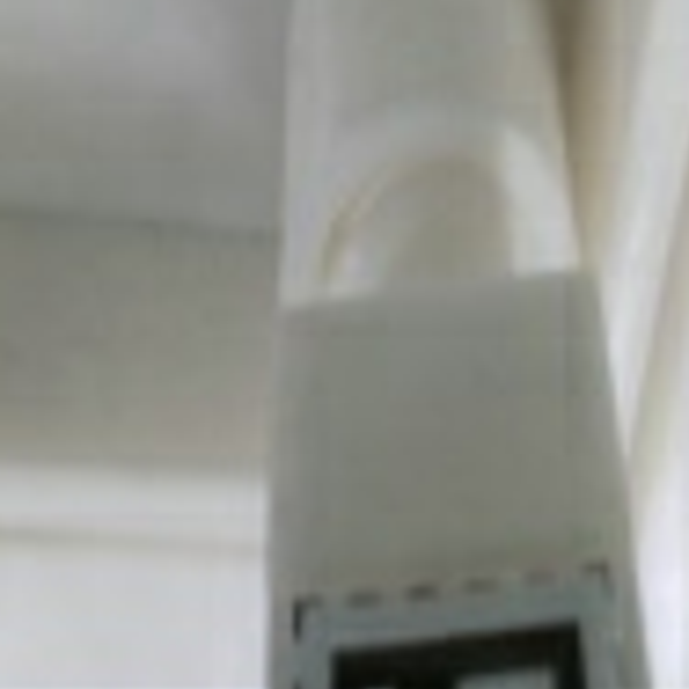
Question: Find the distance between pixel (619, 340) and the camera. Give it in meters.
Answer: 0.13 m

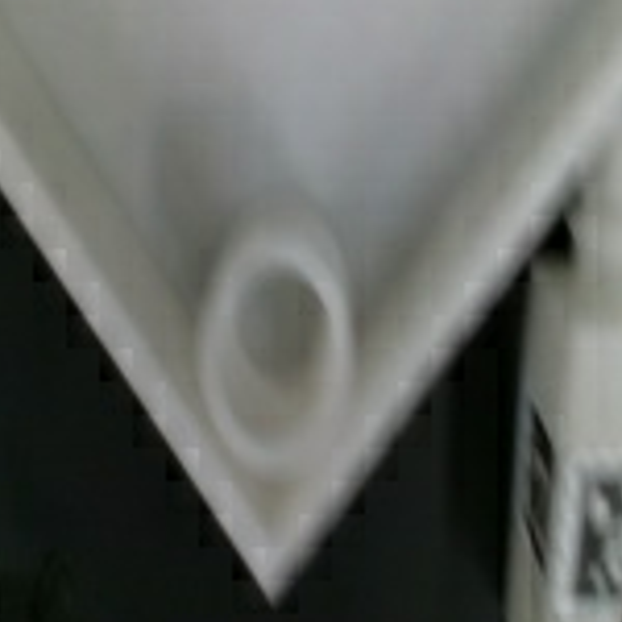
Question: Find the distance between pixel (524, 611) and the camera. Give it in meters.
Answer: 0.18 m

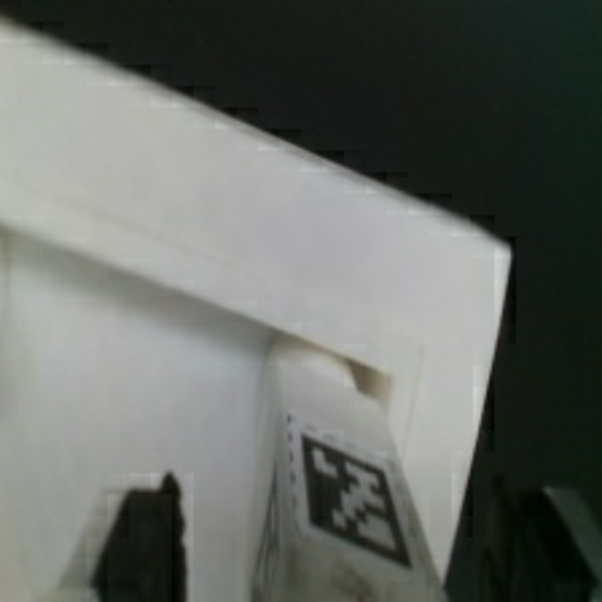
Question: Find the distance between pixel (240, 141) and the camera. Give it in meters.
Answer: 0.11 m

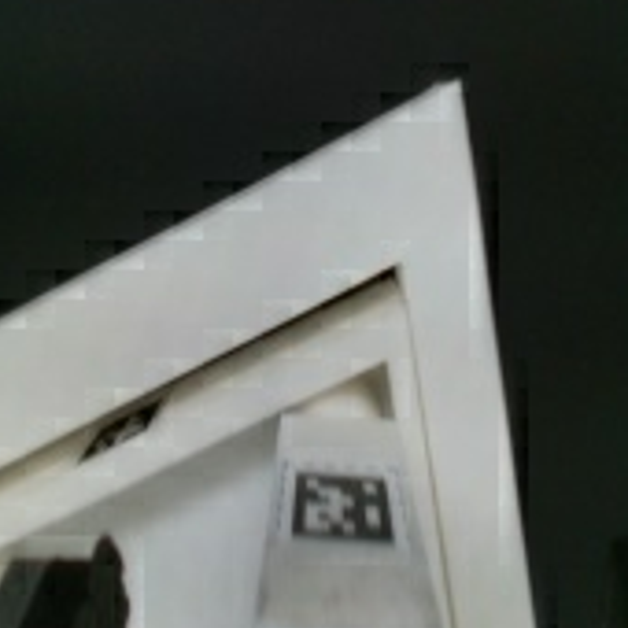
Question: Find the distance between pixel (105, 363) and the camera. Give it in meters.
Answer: 0.15 m

